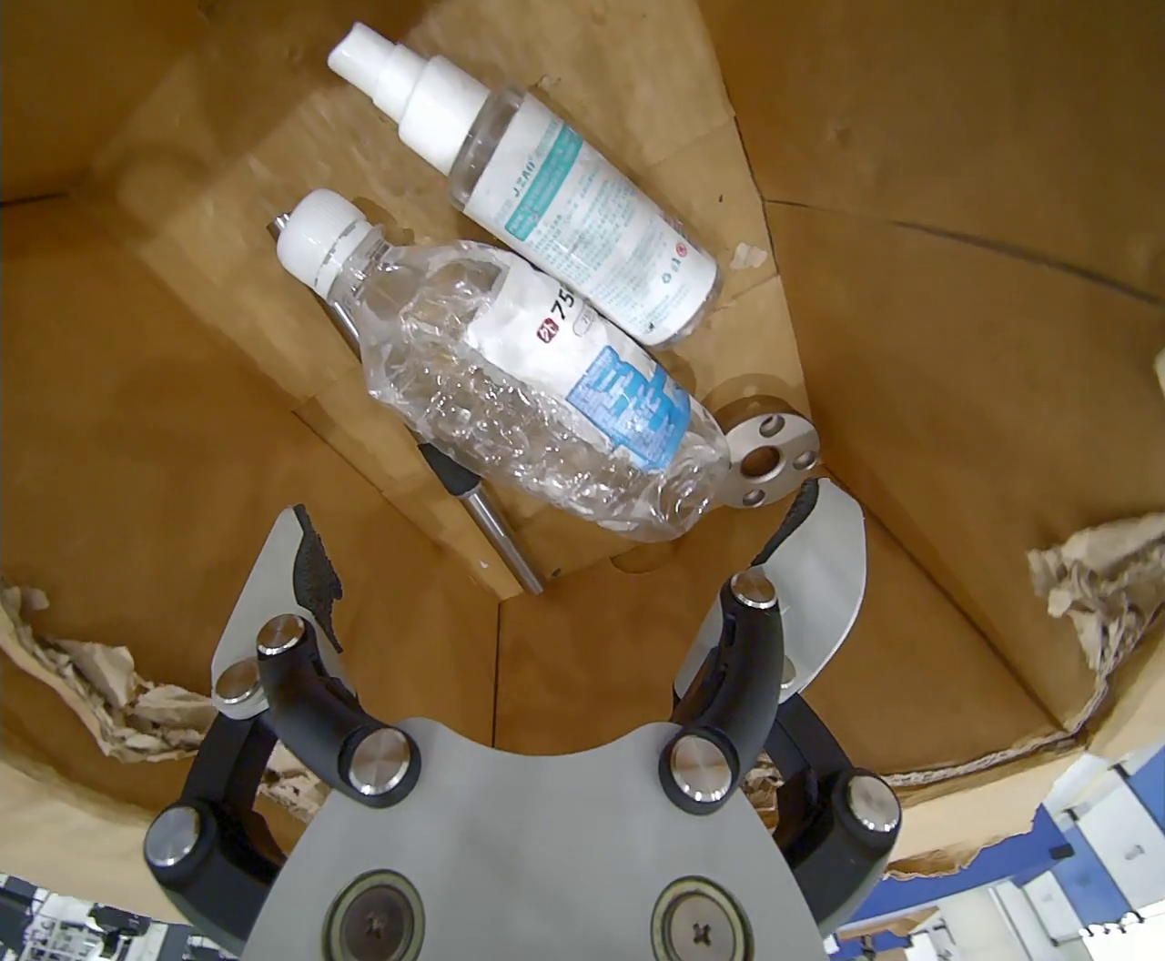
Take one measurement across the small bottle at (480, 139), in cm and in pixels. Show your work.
True size ≈ 14.1 cm
Opposite edges: (351, 29), (697, 324)
Apparent size = √((697 − 351)² + (324 − 29)²) = 455 px
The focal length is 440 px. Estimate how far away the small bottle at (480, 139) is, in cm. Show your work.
Distance from the camera = focal length × true size ÷ apparent size = 440 × 14.1 ÷ 455 = 13.6 cm
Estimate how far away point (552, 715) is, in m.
0.22
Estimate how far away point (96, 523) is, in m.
0.12
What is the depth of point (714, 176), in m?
0.16
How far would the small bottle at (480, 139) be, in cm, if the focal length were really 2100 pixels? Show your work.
Distance from the camera = focal length × true size ÷ apparent size = 2100 × 14.1 ÷ 455 = 65.1 cm
